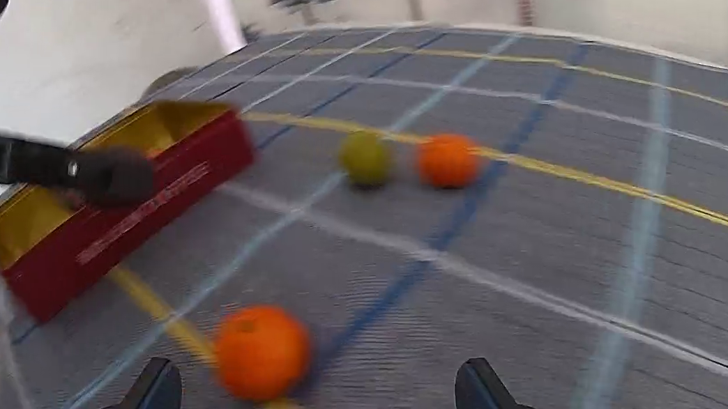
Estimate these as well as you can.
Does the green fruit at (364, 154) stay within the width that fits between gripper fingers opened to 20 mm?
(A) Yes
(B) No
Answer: (B) No
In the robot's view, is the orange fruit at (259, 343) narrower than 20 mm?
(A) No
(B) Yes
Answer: (A) No
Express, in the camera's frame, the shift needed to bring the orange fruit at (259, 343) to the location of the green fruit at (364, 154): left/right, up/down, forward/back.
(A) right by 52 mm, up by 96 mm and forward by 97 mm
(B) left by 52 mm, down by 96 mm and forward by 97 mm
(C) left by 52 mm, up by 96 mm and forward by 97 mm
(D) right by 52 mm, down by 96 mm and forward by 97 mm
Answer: (A) right by 52 mm, up by 96 mm and forward by 97 mm
